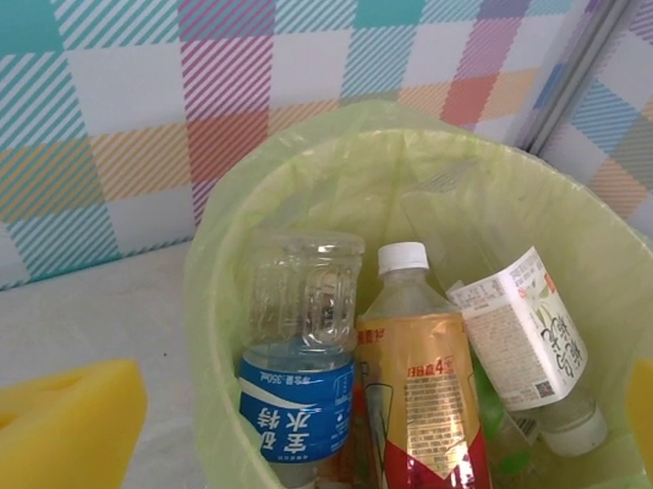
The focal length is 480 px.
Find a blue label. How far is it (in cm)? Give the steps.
Pixel: (298, 412)
Edges: (295, 462), (297, 375)
Size in the image = sqrt((297 - 295)^2 + (462 - 375)^2) = 87 px
Real size ≈ 4.4 cm
Depth = focal length * real size / size in the image = 480 * 4.4 / 87 = 24.3 cm
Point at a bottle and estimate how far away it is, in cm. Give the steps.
Pixel: (296, 372)
Edges: (242, 357), (354, 366)
Size in the image = sqrt((354 - 242)^2 + (366 - 357)^2) = 112 px
Real size ≈ 6.1 cm
Depth = focal length * real size / size in the image = 480 * 6.1 / 112 = 26.1 cm
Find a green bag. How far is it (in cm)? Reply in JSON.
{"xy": [334, 171], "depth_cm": 30.9}
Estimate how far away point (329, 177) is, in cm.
31.0
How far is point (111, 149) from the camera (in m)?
0.46
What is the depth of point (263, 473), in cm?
16.7
